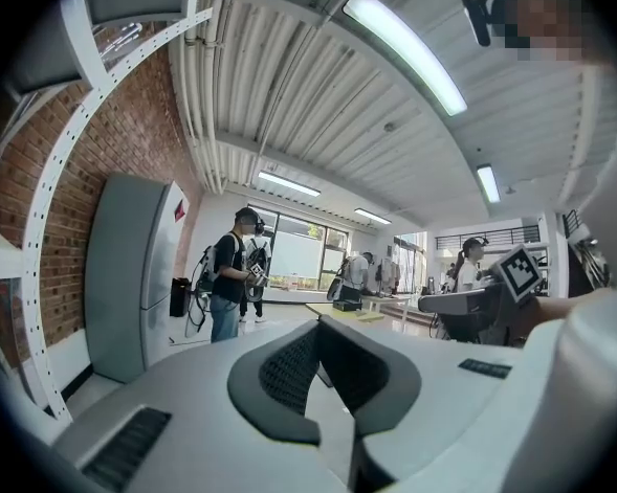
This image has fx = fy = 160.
Say which is nearer to the lens: the spot at pixel x=377, y=116 or the spot at pixel x=303, y=167.
spot at pixel x=377, y=116
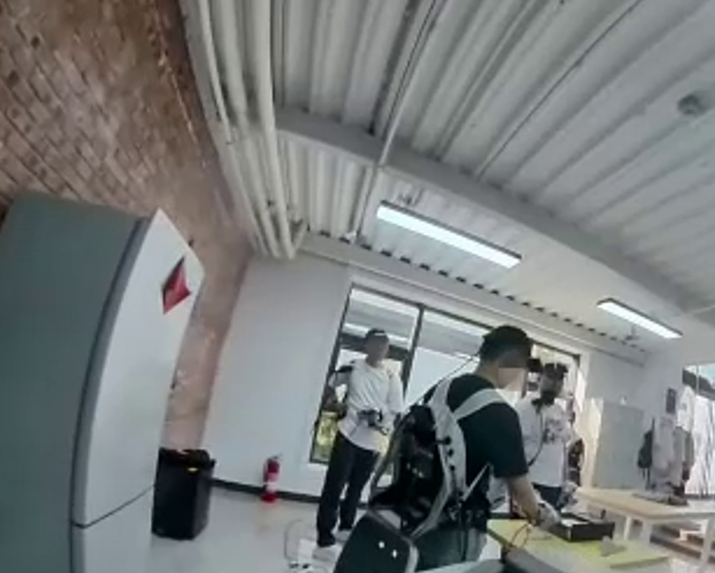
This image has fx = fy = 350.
Say which is nearer to the lens: the spot at pixel x=231, y=306 or the spot at pixel x=399, y=92.
spot at pixel x=399, y=92
